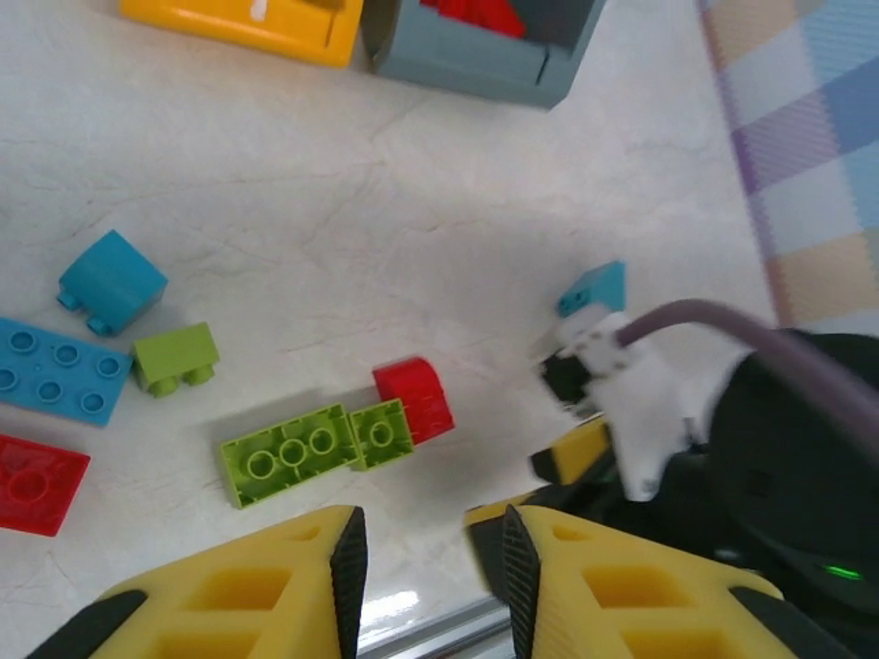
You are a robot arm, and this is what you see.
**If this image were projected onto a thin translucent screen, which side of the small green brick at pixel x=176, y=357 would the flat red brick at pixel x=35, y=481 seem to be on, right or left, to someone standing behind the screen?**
Right

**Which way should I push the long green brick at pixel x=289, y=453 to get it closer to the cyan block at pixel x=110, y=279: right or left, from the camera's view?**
Left

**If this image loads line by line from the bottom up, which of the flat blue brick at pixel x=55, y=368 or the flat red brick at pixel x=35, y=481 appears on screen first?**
The flat red brick

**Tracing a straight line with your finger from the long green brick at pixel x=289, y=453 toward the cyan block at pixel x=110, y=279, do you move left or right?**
Left

